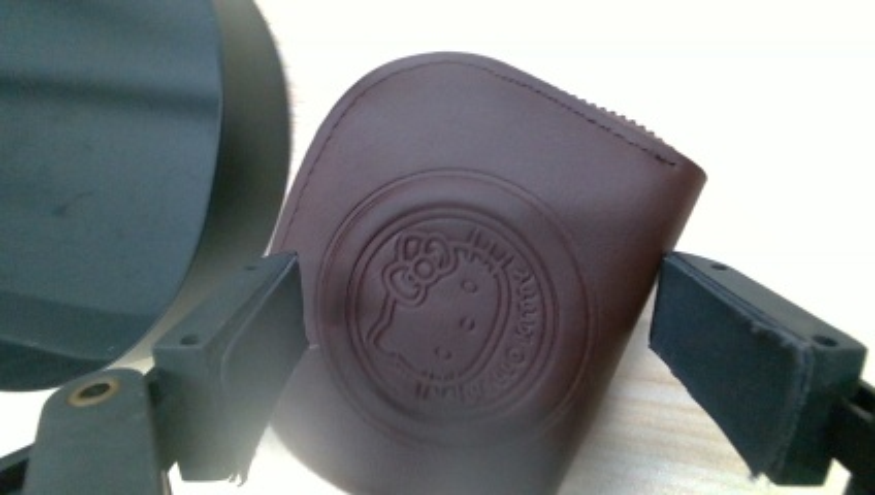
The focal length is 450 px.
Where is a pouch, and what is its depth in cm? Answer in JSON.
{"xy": [465, 300], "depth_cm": 9.8}
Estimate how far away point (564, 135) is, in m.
0.09
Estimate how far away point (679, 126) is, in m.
0.11
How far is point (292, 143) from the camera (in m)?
0.14
